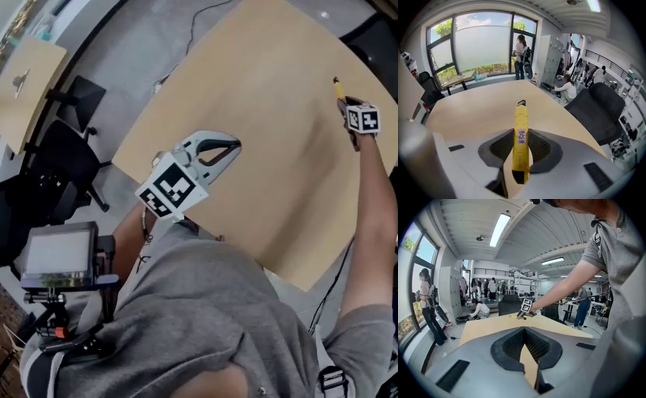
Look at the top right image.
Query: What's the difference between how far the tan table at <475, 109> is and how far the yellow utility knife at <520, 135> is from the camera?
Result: Approx. 178 millimeters.
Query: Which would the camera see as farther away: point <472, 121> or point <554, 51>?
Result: Point <554, 51>.
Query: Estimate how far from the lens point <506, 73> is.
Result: Approx. 2022 millimeters.
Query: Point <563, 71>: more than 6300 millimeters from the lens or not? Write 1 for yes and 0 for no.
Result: 0
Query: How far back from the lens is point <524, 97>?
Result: Approx. 406 millimeters.
